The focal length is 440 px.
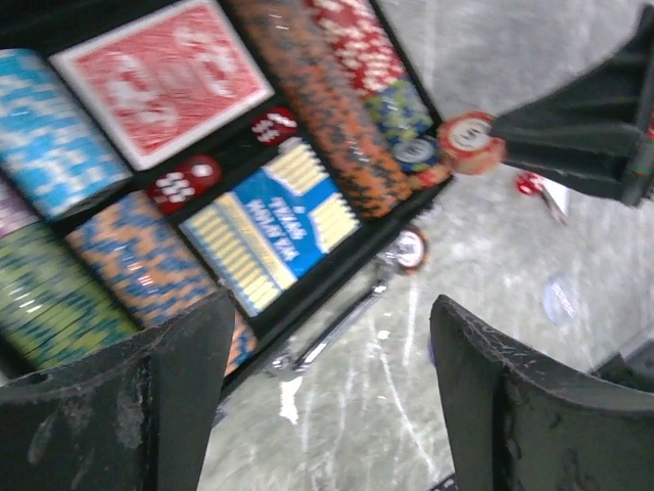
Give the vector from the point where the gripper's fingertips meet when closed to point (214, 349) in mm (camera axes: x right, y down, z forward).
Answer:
(-33, 11, -22)

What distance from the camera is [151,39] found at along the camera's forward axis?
0.777 ft

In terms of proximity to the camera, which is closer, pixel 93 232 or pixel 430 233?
pixel 93 232

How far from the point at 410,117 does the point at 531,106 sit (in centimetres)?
7.5

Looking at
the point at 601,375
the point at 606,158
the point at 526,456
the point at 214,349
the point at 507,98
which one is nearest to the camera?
the point at 526,456

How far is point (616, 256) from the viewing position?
0.489m

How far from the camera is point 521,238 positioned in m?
0.410

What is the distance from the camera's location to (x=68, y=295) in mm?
197

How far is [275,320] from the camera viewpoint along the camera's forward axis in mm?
252

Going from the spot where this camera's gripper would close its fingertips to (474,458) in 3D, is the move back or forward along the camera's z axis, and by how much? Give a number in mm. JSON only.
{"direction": "back", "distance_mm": 58}

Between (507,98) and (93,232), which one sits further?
(507,98)

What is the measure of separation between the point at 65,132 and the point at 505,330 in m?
0.363

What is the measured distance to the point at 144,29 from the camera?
23.5 cm

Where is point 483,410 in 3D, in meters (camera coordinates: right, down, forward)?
(0.031, 0.033, 0.086)

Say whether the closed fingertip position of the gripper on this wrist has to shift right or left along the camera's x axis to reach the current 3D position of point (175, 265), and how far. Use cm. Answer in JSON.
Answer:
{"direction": "left", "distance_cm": 7.5}

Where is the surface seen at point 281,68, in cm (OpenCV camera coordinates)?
(-2.6, -10.4, 26.1)

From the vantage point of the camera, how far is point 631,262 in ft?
1.649

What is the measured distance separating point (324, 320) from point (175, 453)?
0.208 m

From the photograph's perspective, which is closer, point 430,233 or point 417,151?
point 417,151

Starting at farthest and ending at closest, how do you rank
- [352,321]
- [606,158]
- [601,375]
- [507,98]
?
[601,375] → [507,98] → [352,321] → [606,158]

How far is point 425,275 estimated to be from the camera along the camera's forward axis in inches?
13.86

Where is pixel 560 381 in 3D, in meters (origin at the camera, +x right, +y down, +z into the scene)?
(0.040, 0.023, 0.074)

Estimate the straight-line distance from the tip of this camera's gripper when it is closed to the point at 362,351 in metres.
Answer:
0.182

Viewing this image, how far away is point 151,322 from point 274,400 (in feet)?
0.350

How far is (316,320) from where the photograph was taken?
302 millimetres

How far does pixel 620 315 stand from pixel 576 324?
0.088m

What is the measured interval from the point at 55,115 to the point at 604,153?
29.0cm
